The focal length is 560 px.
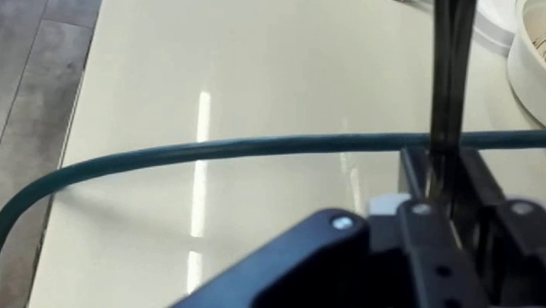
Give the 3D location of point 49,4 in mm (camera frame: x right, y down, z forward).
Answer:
(-592, -400, 1566)

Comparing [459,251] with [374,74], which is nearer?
[459,251]

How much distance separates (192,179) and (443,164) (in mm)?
162

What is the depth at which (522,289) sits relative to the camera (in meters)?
0.104

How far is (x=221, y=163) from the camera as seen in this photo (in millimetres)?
304

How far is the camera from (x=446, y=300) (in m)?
0.088

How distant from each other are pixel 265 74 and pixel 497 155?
0.166 metres

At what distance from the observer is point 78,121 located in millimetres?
297

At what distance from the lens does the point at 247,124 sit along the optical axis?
0.326 metres

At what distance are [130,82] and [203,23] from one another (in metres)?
0.073

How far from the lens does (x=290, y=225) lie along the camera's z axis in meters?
0.292

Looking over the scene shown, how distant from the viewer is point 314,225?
120 millimetres

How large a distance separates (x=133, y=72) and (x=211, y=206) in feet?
0.313

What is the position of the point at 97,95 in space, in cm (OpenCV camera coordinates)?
(-9.2, -3.2, 31.1)

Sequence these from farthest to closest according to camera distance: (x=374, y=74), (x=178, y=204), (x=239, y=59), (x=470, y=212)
1. (x=374, y=74)
2. (x=239, y=59)
3. (x=178, y=204)
4. (x=470, y=212)

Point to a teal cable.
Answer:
[272,147]

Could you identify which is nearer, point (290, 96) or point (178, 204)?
point (178, 204)

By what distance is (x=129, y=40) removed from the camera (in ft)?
1.118
